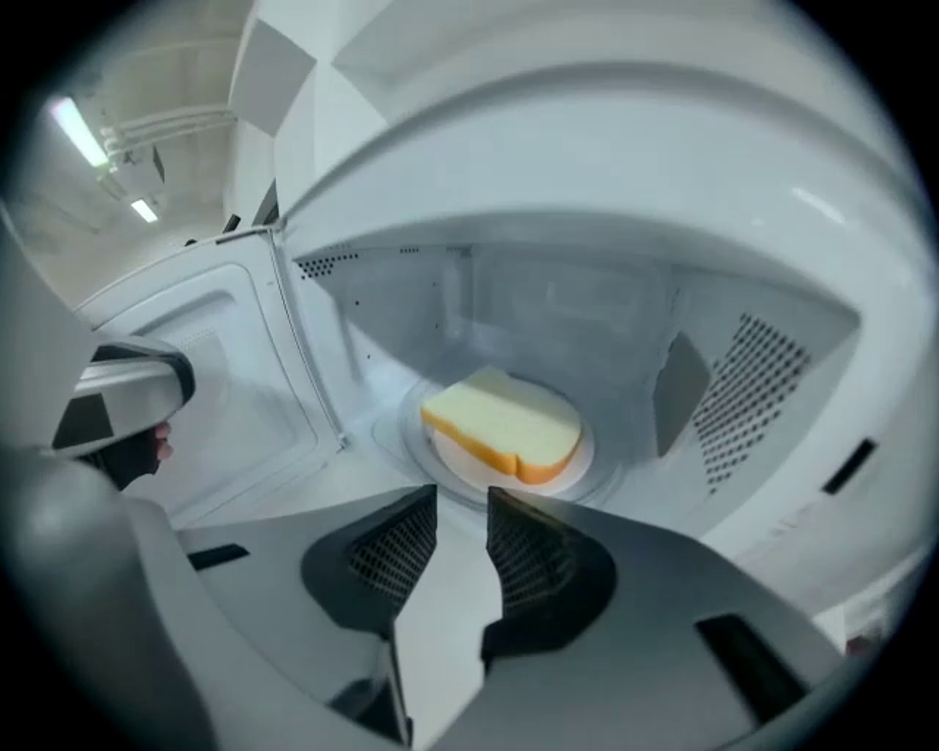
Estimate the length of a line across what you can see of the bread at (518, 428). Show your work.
Actual size ≈ 12.8 cm
Edges: (443, 390), (572, 455)
Apparent size = sqrt((572 - 443)^2 + (455 - 390)^2) = 144 px
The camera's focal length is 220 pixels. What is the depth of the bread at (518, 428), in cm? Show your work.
Depth = focal length * actual size / apparent size = 220 * 12.8 / 144 = 19.6 cm
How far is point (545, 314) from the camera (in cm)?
31.0
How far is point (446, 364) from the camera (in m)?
0.340
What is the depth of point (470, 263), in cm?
33.4
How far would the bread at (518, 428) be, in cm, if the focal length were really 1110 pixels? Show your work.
Depth = focal length * actual size / apparent size = 1110 * 12.8 / 144 = 98.7 cm
